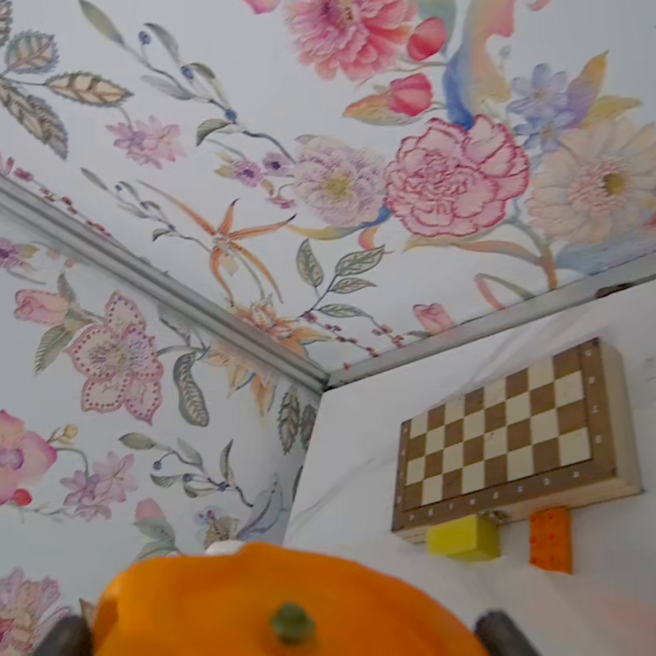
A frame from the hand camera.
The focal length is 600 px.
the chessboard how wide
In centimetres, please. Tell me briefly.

12.2 cm

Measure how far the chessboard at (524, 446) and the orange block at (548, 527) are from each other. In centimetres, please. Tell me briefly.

Roughly 6.5 cm in a straight line.

